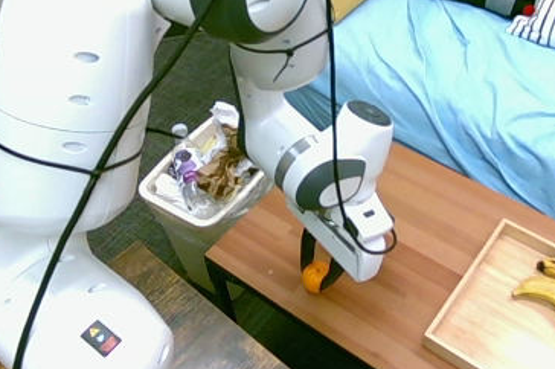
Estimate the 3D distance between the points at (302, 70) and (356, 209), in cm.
34.9
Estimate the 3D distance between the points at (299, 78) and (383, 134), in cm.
25.5
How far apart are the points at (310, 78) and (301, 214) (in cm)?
43.8
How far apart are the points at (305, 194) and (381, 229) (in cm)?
16.4
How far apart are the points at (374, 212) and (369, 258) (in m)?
0.07
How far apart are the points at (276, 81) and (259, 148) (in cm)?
23.1
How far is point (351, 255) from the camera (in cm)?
94.6
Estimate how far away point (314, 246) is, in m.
1.04
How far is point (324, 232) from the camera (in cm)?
98.3
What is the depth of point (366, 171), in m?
0.83
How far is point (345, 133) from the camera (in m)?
0.82
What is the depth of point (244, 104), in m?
0.79
